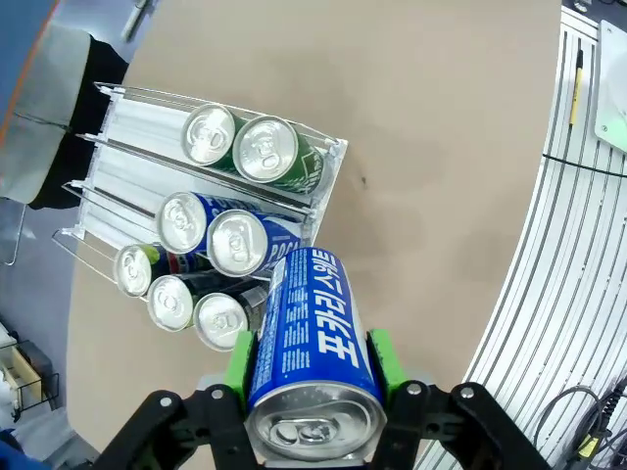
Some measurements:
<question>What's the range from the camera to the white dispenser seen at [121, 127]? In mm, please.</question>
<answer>454 millimeters</answer>
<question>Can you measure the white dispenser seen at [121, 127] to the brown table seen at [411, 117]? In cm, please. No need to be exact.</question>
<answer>41 centimeters</answer>
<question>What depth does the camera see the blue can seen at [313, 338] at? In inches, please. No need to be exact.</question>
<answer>5 inches</answer>
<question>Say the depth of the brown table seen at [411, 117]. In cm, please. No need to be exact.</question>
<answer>37 centimeters</answer>
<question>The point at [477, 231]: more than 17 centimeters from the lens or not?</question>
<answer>Yep</answer>
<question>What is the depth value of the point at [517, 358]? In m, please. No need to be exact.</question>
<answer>0.47 meters</answer>
